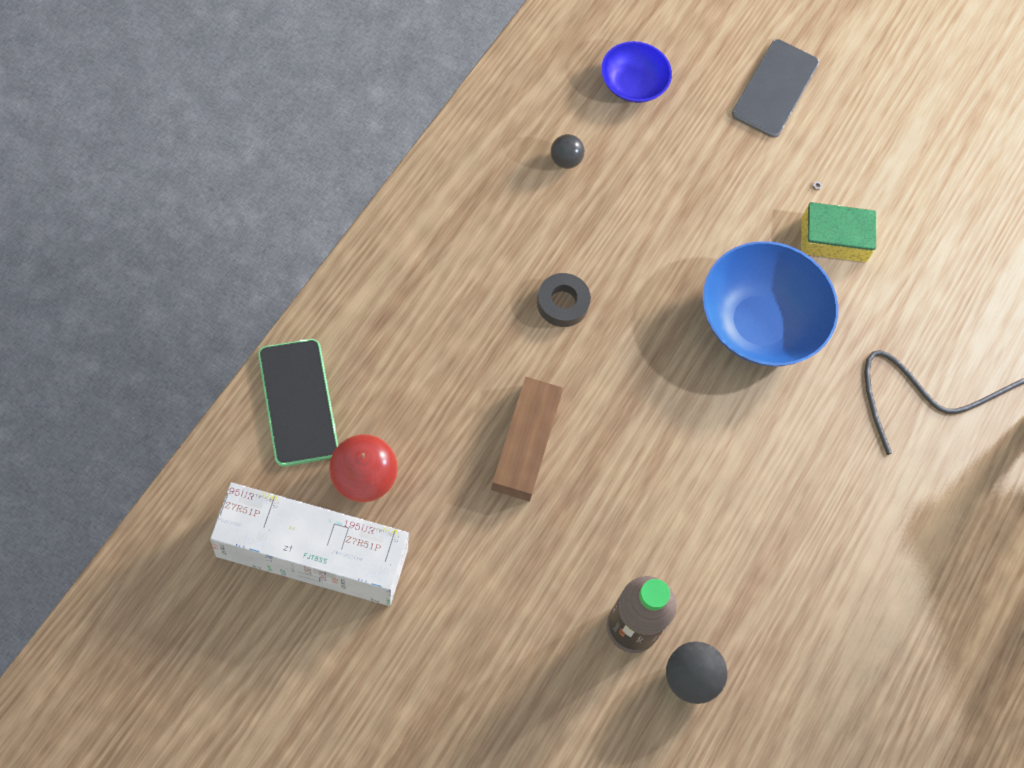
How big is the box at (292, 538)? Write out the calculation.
Actual span: about 20.3 cm
Edges: (218, 518), (400, 569)
Apparent span = sqrt((400 - 218)^2 + (569 - 518)^2) = 189 px
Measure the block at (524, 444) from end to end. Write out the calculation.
Actual span: about 14.2 cm
Edges: (510, 495), (543, 382)
Apparent span = sqrt((543 - 510)^2 + (495 - 382)^2) = 118 px
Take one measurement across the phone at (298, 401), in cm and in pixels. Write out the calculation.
Actual span: about 7.2 cm
Edges: (267, 407), (329, 397)
Apparent span = sqrt((329 - 267)^2 + (407 - 397)^2) = 63 px
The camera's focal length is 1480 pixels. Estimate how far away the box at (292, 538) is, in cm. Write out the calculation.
Distance from the camera = focal length * actual span / apparent span = 1480 * 20.3 / 189 = 159.0 cm
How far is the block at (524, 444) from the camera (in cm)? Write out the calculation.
Distance from the camera = focal length * actual span / apparent span = 1480 * 14.2 / 118 = 178.1 cm
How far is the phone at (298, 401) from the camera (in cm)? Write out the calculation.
Distance from the camera = focal length * actual span / apparent span = 1480 * 7.2 / 63 = 169.1 cm
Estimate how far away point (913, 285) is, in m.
1.855
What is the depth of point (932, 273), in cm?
186.4
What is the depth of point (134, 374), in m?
2.643
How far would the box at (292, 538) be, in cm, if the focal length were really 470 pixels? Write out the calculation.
Distance from the camera = focal length * actual span / apparent span = 470 * 20.3 / 189 = 50.5 cm
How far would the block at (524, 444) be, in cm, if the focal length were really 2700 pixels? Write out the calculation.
Distance from the camera = focal length * actual span / apparent span = 2700 * 14.2 / 118 = 324.9 cm
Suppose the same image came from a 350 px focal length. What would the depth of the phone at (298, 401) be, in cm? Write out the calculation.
Distance from the camera = focal length * actual span / apparent span = 350 * 7.2 / 63 = 40.0 cm
